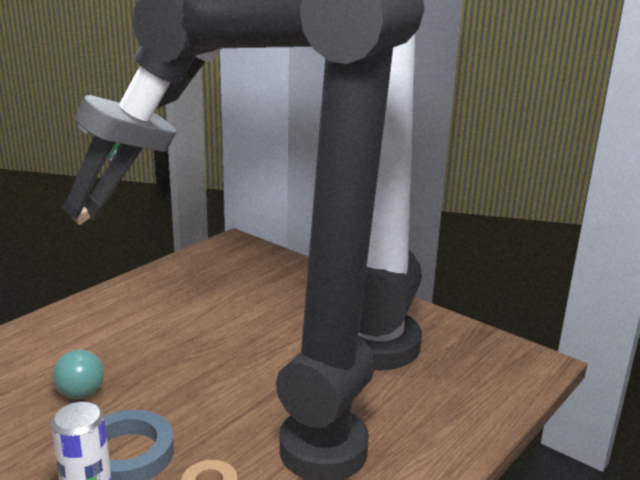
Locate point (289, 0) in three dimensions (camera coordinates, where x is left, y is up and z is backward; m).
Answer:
(0.030, 0.234, -0.733)

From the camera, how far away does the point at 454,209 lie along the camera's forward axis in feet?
12.86

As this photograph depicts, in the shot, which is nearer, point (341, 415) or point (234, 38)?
point (234, 38)

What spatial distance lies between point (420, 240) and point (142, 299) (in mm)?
1465

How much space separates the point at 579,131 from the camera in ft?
11.93

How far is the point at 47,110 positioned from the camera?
162.84 inches

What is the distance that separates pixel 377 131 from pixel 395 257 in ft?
1.17

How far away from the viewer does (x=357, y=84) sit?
700mm

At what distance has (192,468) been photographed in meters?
0.88

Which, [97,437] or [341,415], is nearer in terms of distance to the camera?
[97,437]

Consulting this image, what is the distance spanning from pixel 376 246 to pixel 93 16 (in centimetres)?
329.4

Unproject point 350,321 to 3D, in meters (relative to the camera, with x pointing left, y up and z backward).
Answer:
(-0.034, -0.090, -0.824)

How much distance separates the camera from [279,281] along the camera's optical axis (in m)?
1.35

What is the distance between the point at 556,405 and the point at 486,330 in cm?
18.7

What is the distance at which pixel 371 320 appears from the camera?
108.0cm

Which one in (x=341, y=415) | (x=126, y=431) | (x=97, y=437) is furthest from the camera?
(x=126, y=431)

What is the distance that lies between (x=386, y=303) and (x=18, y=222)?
3.04 meters

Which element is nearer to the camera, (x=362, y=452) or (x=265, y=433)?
(x=362, y=452)

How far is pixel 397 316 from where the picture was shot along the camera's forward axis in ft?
3.49

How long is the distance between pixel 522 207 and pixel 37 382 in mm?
3161

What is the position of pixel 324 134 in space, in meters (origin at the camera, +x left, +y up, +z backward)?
(-0.004, 0.104, -0.737)

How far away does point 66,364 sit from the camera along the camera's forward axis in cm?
99.1

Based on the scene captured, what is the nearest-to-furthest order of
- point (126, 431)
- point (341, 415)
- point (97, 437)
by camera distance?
1. point (97, 437)
2. point (341, 415)
3. point (126, 431)
